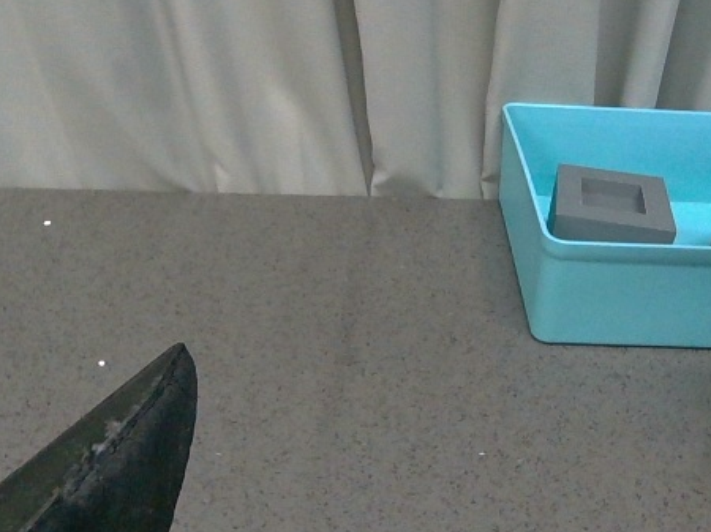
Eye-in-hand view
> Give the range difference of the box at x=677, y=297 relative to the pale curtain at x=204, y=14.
-11.6 centimeters
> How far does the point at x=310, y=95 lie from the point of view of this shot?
60.1 centimeters
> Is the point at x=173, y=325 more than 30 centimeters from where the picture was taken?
yes
